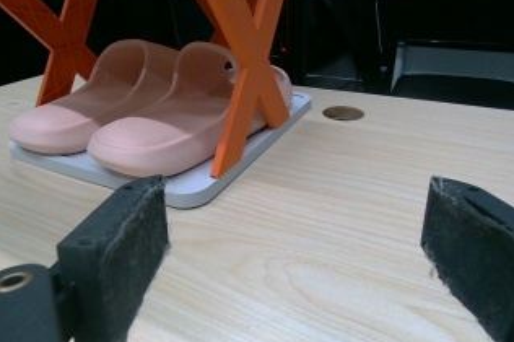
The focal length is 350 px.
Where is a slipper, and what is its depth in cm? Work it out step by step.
Position in the image: (51, 129)
Endpoints: (25, 147), (169, 47)
Size in the image = √((169 - 25)² + (147 - 47)²) = 175 px
Actual size ≈ 17.3 cm
Depth = focal length · actual size / size in the image = 350 · 17.3 / 175 = 34.6 cm
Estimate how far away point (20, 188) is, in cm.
30.0
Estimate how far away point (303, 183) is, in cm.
29.2
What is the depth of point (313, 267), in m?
0.210
